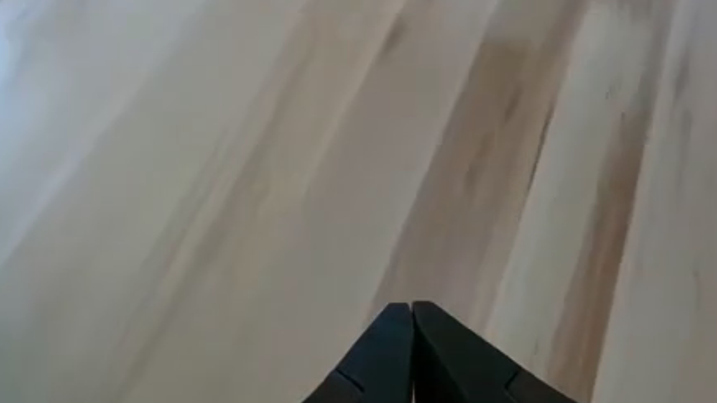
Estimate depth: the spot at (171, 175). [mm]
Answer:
~224 mm.
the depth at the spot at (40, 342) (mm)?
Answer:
~189 mm.
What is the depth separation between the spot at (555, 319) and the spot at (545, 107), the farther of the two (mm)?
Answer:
~49 mm.
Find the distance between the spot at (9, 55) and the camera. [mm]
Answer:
~250 mm.
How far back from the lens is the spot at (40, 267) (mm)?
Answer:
~202 mm.
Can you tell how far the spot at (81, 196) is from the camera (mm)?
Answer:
~217 mm.
